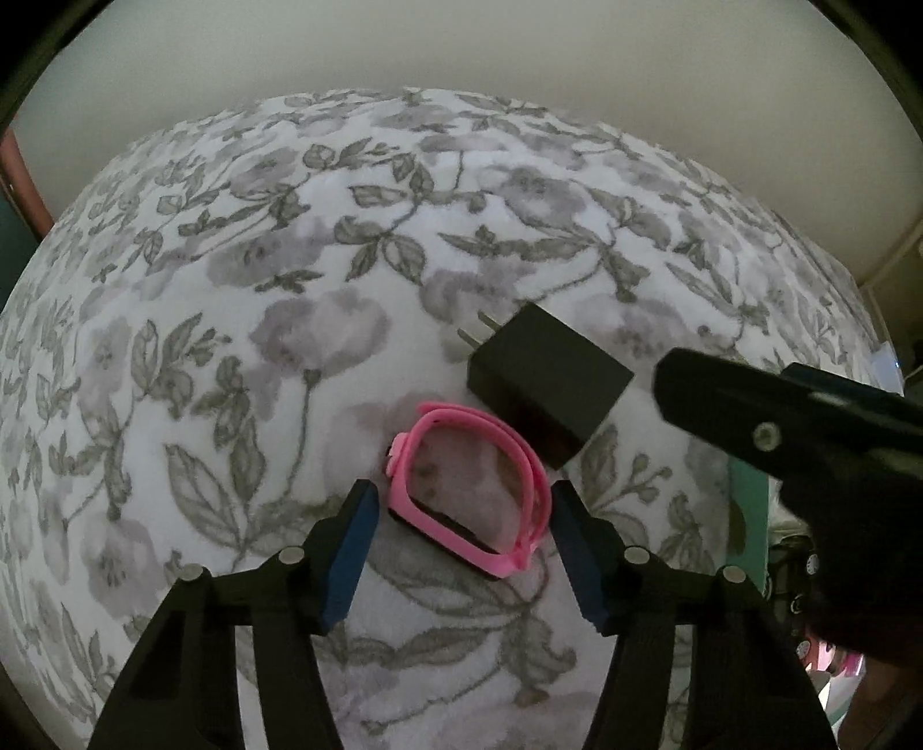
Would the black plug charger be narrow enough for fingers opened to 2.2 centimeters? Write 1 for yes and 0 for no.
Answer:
0
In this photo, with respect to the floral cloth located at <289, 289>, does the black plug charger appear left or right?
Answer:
right
